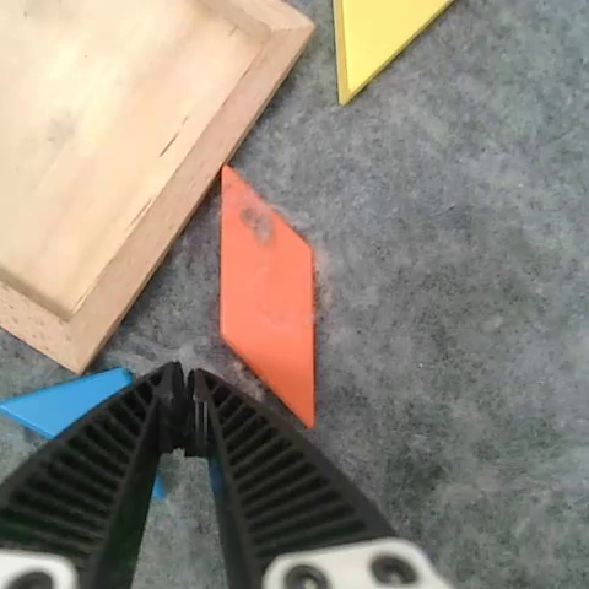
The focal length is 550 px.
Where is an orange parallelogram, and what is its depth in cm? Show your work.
Pixel: (266, 288)
Opposite edges: (219, 296), (315, 296)
Span in the image = 315 - 219 = 96 px
Physical span ≈ 2.6 cm
Distance from the camera = focal length * physical span / span in the image = 550 * 2.6 / 96 = 14.9 cm
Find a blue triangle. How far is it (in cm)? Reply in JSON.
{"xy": [73, 404], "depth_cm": 13.9}
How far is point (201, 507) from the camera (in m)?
0.147
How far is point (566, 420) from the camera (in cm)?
16.7
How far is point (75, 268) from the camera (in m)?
0.150
